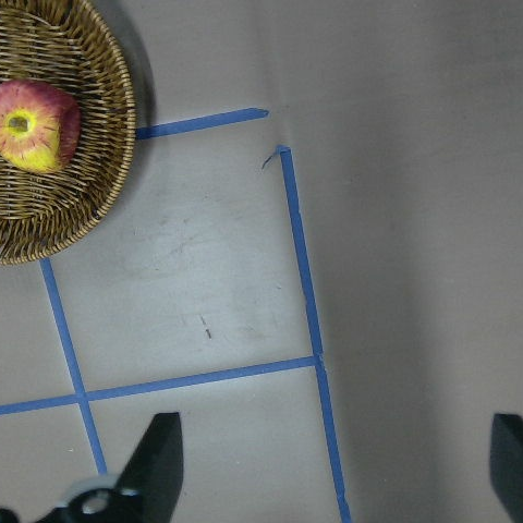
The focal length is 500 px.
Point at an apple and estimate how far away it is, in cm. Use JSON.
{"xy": [31, 119], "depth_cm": 37.7}
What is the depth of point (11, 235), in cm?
43.8
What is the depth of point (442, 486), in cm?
50.7
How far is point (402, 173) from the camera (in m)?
0.45
